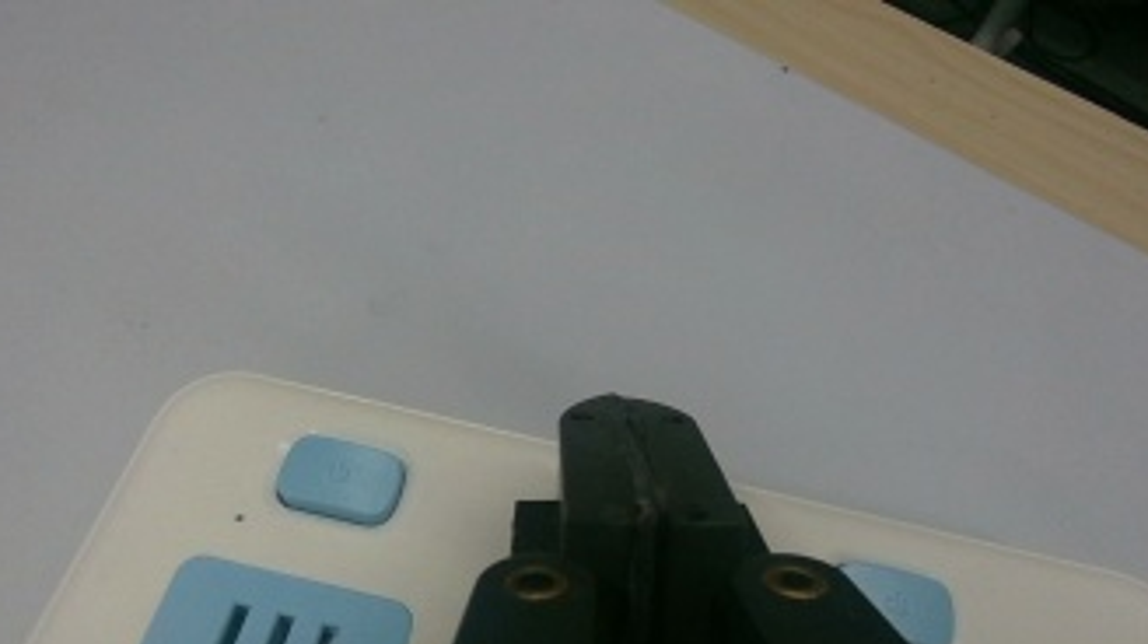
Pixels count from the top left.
open gripper how much for the small blue switch at (341, 477)?
=> approximately 1.1 centimeters
How far apart are the small blue switch at (341, 477) and the power strip at (264, 572) in real space, point to point?
=> approximately 1.7 centimeters
If you measured the small blue switch at (341, 477) with a tape, what would you get along its longest side?
=> approximately 1.8 centimeters
Depth estimate for the small blue switch at (341, 477), please.
=> approximately 11.4 centimeters
